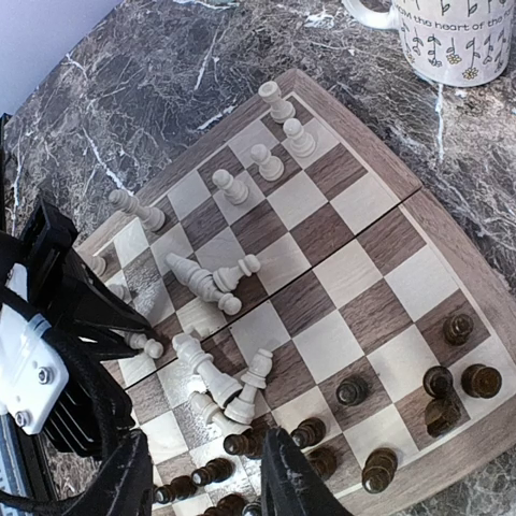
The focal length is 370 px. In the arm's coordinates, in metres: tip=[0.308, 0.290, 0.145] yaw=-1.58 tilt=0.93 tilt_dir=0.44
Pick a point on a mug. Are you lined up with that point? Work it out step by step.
Mug: at (455, 40)
Spot straight below the gripper: (306, 417)
Offset right in the image ≈ 0.132 m
Offset up in the image ≈ 0.197 m
Image right, in the arm's axes = (cos(yaw), sin(yaw)) = (cos(-1.58), sin(-1.58)) = (-0.009, -1.000)
Image up, in the arm's axes = (-sin(yaw), cos(yaw)) = (1.000, -0.009)
Move = offset right × image right + offset up × image up = 0.132 × (-0.009, -1.000) + 0.197 × (1.000, -0.009) = (0.196, -0.134) m
New position = tip + move = (0.308, 0.290) + (0.196, -0.134) = (0.504, 0.156) m
Length of the move = √(0.196² + (-0.134)²) = 0.237 m
Lined up (within 0.02 m)? 0.237 ≥ 0.02, so no
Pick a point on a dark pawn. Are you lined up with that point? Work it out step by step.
Dark pawn: at (218, 470)
Spot straight below the gripper: (306, 417)
Offset right in the image ≈ -0.050 m
Offset up in the image ≈ -0.031 m
Image right, in the arm's axes = (cos(yaw), sin(yaw)) = (cos(-1.58), sin(-1.58)) = (-0.009, -1.000)
Image up, in the arm's axes = (-sin(yaw), cos(yaw)) = (1.000, -0.009)
Move = offset right × image right + offset up × image up = -0.050 × (-0.009, -1.000) + (-0.031) × (1.000, -0.009) = (-0.031, 0.050) m
New position = tip + move = (0.308, 0.290) + (-0.031, 0.050) = (0.277, 0.340) m
Length of the move = √((-0.031)² + 0.050²) = 0.059 m
Lined up (within 0.02 m)? 0.059 ≥ 0.02, so no
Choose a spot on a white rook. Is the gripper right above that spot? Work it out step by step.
White rook: at (152, 217)
Spot straight below the gripper: (306, 417)
Offset right in the image ≈ -0.102 m
Offset up in the image ≈ 0.138 m
Image right, in the arm's axes = (cos(yaw), sin(yaw)) = (cos(-1.58), sin(-1.58)) = (-0.009, -1.000)
Image up, in the arm's axes = (-sin(yaw), cos(yaw)) = (1.000, -0.009)
Move = offset right × image right + offset up × image up = -0.102 × (-0.009, -1.000) + 0.138 × (1.000, -0.009) = (0.139, 0.101) m
New position = tip + move = (0.308, 0.290) + (0.139, 0.101) = (0.447, 0.391) m
Length of the move = √(0.139² + 0.101²) = 0.172 m
Lined up (within 0.02 m)? 0.172 ≥ 0.02, so no
